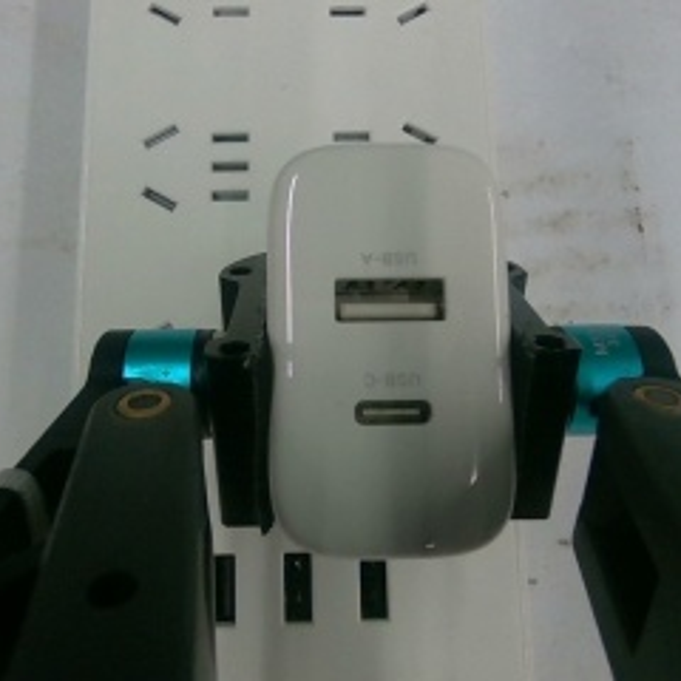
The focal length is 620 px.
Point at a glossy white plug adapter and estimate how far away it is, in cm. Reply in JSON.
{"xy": [390, 432], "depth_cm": 8.8}
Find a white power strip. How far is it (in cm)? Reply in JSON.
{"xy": [231, 83], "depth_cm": 13.0}
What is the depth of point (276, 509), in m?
0.09
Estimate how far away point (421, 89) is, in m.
0.13
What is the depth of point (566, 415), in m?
0.09
